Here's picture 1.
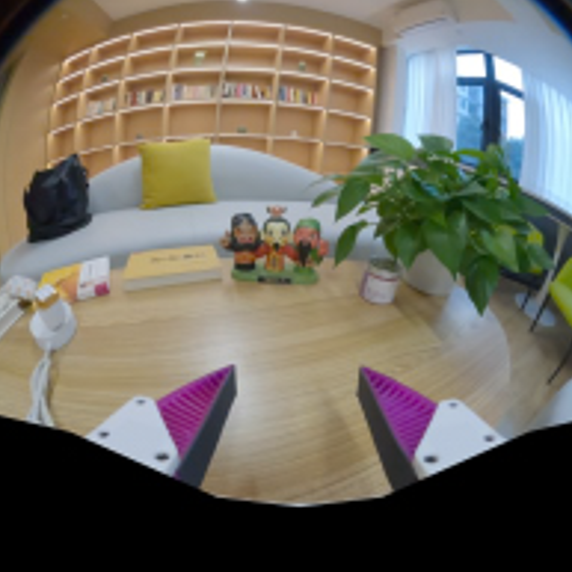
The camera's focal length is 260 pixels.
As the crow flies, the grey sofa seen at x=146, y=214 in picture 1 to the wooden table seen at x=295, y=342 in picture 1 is 1015 millimetres.
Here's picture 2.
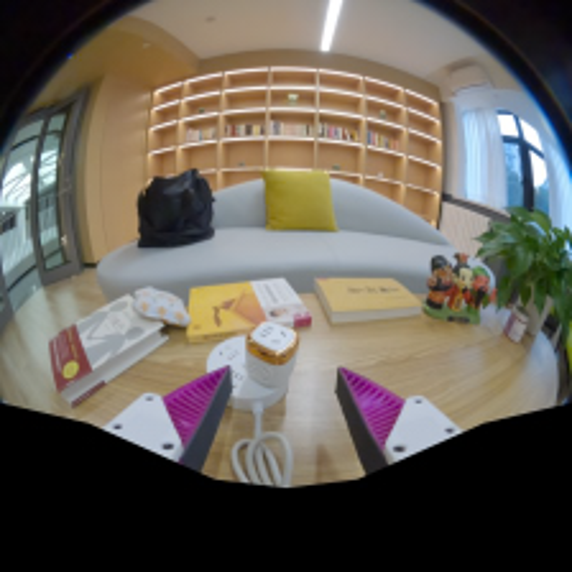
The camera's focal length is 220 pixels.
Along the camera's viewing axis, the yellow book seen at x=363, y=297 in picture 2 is 408 millimetres out.
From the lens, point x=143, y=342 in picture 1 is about 323 millimetres away.
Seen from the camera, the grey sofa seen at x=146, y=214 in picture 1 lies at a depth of 1029 millimetres.
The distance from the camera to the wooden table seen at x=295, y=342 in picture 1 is 359 millimetres.
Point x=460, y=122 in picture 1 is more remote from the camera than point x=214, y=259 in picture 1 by 1401 millimetres.
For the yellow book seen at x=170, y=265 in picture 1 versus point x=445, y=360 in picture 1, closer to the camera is point x=445, y=360 in picture 1.
